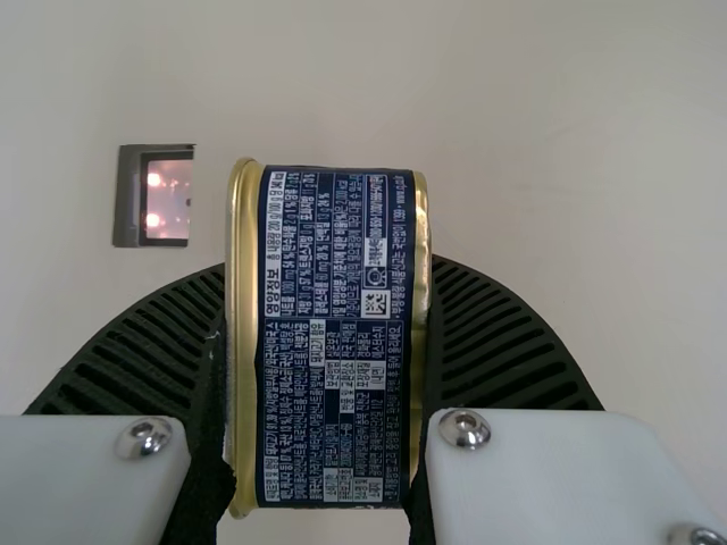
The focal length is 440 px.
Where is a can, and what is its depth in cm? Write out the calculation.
Location: (334, 341)
Edges: (328, 167), (328, 508)
Size in the image = 508 - 167 = 341 px
Physical size ≈ 8.4 cm
Distance from the camera = focal length · physical size / size in the image = 440 · 8.4 / 341 = 10.8 cm
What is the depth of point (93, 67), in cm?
29.6
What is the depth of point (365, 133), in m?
0.25
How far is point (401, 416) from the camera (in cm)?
10.7
